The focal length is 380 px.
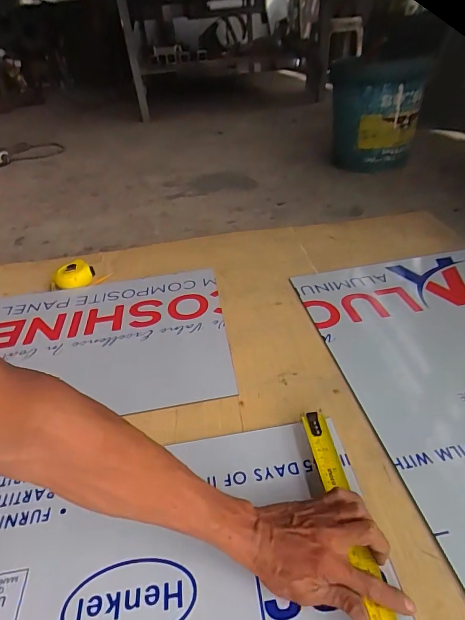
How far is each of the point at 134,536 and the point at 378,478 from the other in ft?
0.908

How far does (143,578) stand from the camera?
14.63 inches

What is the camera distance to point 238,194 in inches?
48.41

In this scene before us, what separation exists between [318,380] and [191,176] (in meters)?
1.032

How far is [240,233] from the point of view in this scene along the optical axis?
3.061 feet

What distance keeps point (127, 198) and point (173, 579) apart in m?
1.175

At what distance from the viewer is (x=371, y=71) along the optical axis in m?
1.078

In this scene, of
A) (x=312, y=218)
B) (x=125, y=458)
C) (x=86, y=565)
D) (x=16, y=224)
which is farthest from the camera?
(x=16, y=224)

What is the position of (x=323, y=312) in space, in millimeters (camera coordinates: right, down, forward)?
(161, 5, 665)

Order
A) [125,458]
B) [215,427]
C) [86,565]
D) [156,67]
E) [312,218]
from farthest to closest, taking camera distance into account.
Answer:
1. [156,67]
2. [312,218]
3. [215,427]
4. [86,565]
5. [125,458]

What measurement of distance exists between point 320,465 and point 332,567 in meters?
0.118

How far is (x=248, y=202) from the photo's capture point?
1150 mm

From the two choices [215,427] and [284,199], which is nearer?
[215,427]

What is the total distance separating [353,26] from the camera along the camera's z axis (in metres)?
2.258

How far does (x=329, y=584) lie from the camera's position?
12.90 inches

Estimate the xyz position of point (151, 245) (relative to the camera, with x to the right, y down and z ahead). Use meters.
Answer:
(-0.204, -0.164, 0.948)

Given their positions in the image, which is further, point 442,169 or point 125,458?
point 442,169

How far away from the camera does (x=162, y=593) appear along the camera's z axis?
1.183ft

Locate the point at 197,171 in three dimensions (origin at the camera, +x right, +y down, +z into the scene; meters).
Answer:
(-0.132, -0.518, 1.406)

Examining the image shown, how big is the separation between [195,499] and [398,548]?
8.49 inches

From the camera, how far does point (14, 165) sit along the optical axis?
6.006ft

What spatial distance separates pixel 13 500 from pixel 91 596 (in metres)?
0.160

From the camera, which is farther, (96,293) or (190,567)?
(96,293)
